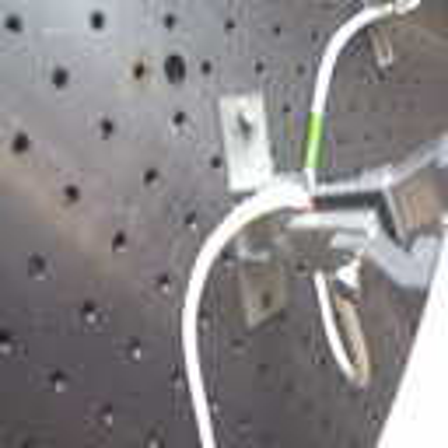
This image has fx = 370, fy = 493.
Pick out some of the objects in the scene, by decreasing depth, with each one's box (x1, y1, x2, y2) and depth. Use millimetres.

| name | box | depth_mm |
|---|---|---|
| metal bracket | [360, 0, 396, 70] | 264 |
| white cable | [312, 4, 396, 116] | 210 |
| metal bracket | [220, 94, 287, 329] | 180 |

